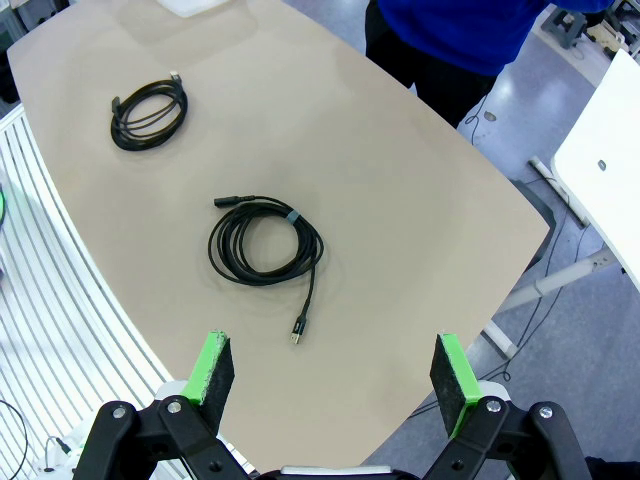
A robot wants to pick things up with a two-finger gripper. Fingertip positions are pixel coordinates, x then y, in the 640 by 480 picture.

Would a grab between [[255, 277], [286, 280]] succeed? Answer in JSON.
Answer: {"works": false, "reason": "too_narrow"}

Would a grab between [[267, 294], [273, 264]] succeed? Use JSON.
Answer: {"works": true}

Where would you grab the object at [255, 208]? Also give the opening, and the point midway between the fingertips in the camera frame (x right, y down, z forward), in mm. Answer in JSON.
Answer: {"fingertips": [[266, 225], [272, 194]], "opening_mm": 48, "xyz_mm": [-71, -52, 497]}

